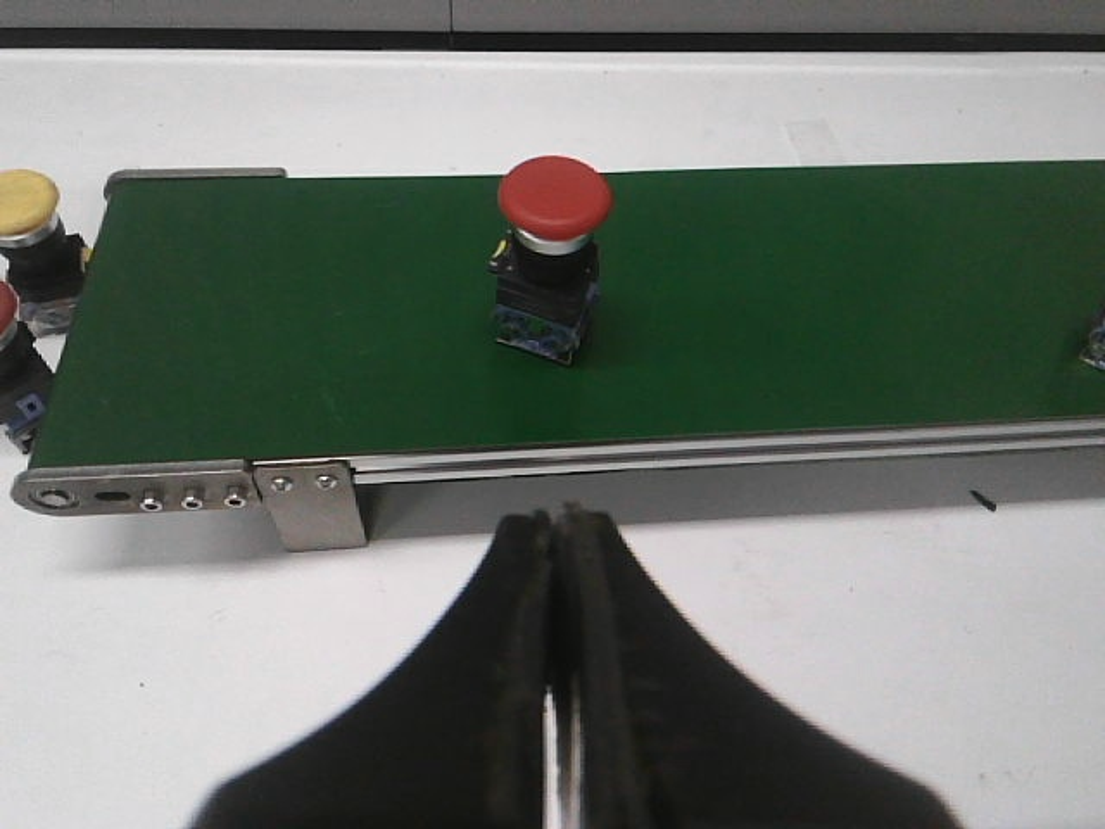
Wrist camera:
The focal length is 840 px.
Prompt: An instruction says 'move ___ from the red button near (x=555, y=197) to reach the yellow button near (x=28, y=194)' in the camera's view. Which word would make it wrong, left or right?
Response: right

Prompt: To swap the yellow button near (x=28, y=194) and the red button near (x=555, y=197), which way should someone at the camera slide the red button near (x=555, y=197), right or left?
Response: left

